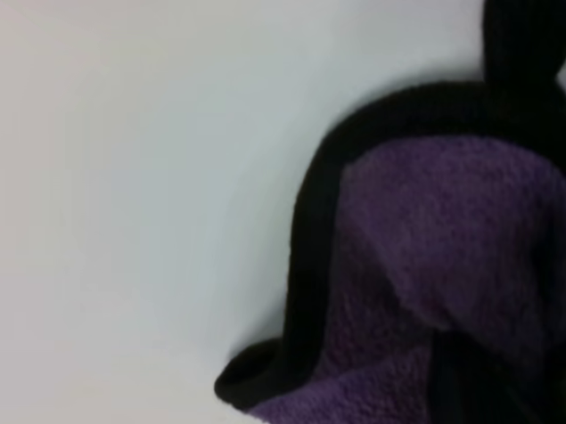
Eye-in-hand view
Question: Report the depth value at the rag @ column 444, row 222. (Unit: cm)
Answer: Around 11.2 centimeters

Question: how far between the surface at column 414, row 220 and the rag @ column 444, row 222
(Unit: cm)
Answer: Around 0.6 centimeters

Question: Checking: how far is the surface at column 523, row 152 from my camera right now in cm?
Answer: Around 10.8 centimeters

Question: What distance separates the surface at column 486, row 83 from the camera in cm?
Answer: Around 10.8 centimeters

Question: How far back from the lens is the surface at column 332, row 274 in cm?
Answer: Around 12.1 centimeters

Question: From where this photo was taken, how far away is the surface at column 265, row 85 in cm?
Answer: Around 11.1 centimeters

Question: Can you tell how far the surface at column 414, row 220 is from the camera in cm?
Answer: Around 11.4 centimeters

Question: What's the 3D distance the surface at column 523, row 152 to the surface at column 265, row 85 in cm?
Answer: Around 5.3 centimeters

